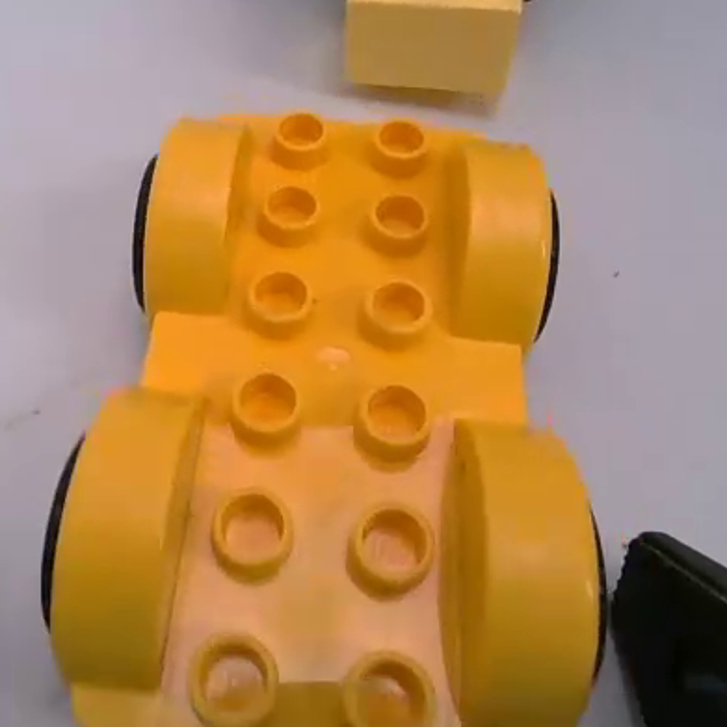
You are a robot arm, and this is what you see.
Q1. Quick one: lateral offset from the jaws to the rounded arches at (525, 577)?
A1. right 2.5 cm

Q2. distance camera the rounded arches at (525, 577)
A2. about 7.1 cm

